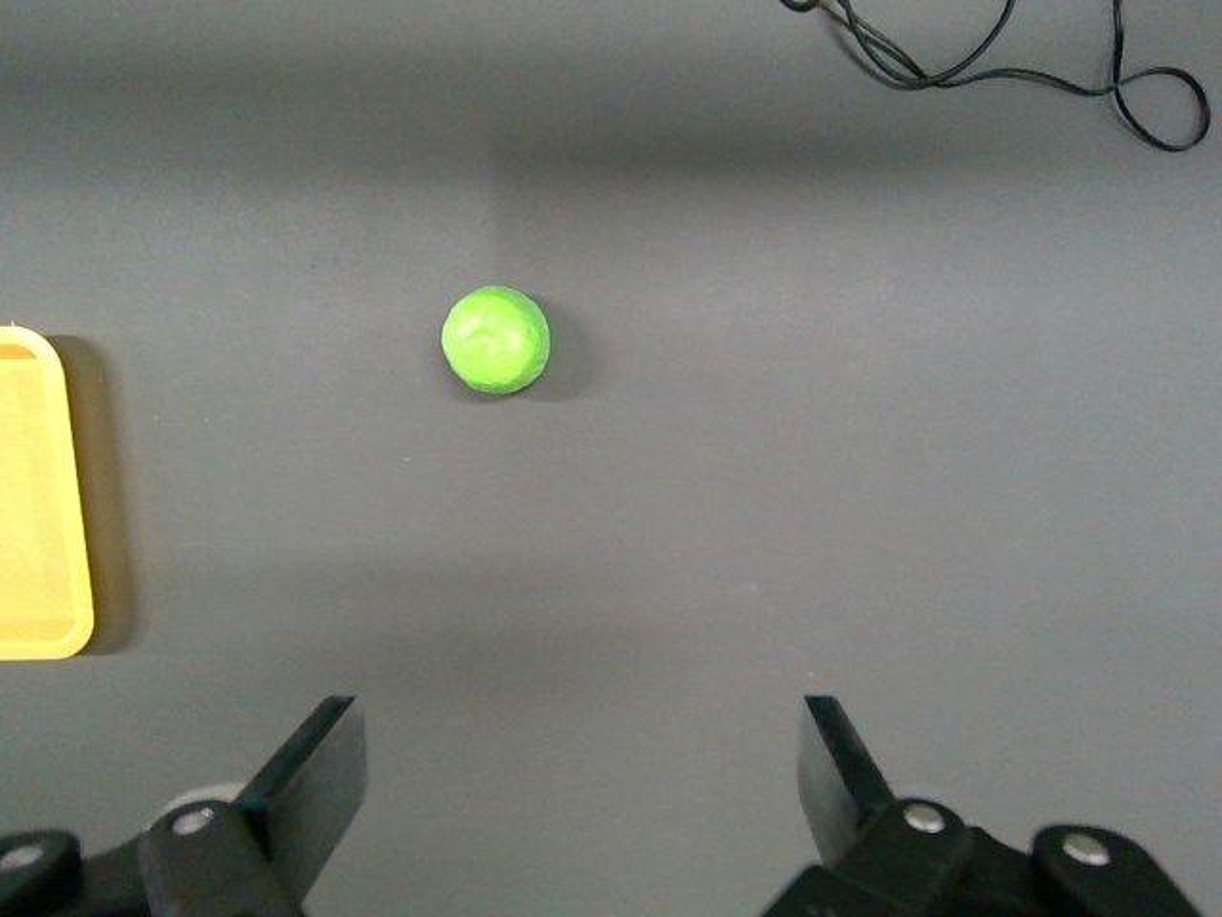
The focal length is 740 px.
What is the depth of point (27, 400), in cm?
58.8
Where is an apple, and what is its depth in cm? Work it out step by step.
Position in the image: (499, 342)
Opposite edges: (447, 315), (545, 364)
Size in the image = √((545 − 447)² + (364 − 315)²) = 110 px
Real size ≈ 7.5 cm
Depth = focal length × real size / size in the image = 740 × 7.5 / 110 = 50.5 cm
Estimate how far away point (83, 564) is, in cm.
58.8
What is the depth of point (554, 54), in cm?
53.5
